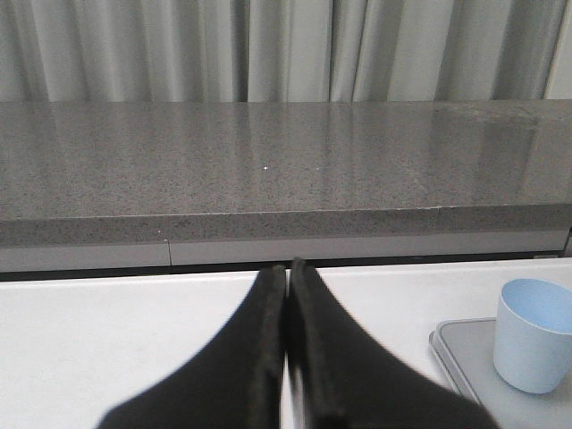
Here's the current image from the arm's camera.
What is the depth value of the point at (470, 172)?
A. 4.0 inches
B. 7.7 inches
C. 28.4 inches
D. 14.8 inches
C. 28.4 inches
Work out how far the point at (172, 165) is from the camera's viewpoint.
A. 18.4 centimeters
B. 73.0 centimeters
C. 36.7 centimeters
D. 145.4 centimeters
B. 73.0 centimeters
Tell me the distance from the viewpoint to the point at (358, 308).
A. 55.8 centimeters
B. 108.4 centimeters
A. 55.8 centimeters
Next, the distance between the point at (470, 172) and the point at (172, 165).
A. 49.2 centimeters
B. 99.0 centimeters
A. 49.2 centimeters
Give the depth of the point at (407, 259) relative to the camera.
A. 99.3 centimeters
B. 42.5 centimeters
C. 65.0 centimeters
C. 65.0 centimeters
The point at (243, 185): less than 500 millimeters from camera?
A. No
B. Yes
A. No
